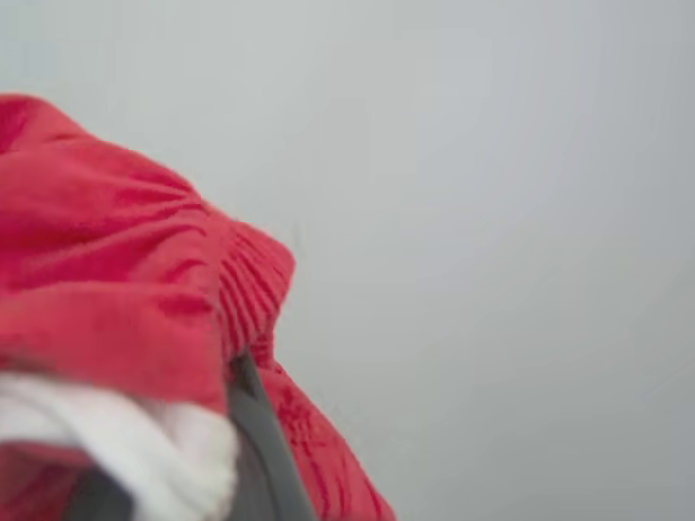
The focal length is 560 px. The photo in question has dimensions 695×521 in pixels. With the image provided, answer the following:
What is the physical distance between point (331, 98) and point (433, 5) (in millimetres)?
123

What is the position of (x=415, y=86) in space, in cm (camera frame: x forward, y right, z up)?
(54.0, 5.9, 16.1)

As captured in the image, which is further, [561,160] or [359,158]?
[359,158]

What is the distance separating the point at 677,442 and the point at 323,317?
33.2 centimetres

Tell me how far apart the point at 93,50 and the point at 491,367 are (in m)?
0.633

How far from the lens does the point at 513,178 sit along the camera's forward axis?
526 mm

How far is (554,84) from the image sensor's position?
49.6 centimetres

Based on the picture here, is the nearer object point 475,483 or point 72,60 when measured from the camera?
point 475,483

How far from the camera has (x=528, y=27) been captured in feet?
1.616

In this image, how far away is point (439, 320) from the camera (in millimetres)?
586

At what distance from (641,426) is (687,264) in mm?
145

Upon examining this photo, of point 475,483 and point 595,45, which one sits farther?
point 475,483

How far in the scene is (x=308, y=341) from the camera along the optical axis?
660mm

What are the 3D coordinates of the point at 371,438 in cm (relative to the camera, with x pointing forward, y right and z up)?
(65.4, 2.6, -20.5)

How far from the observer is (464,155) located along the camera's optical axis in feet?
1.764

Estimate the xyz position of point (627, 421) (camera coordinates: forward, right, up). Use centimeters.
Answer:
(53.5, 23.4, -13.8)

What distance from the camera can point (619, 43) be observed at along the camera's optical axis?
471 millimetres

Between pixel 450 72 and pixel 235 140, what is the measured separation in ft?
0.805

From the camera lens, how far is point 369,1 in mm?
538

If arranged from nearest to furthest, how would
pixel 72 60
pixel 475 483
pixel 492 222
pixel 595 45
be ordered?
pixel 595 45
pixel 492 222
pixel 475 483
pixel 72 60

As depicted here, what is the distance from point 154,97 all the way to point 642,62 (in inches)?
19.92

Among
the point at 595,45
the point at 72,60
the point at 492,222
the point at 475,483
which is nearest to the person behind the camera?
the point at 595,45

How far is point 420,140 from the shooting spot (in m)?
0.550
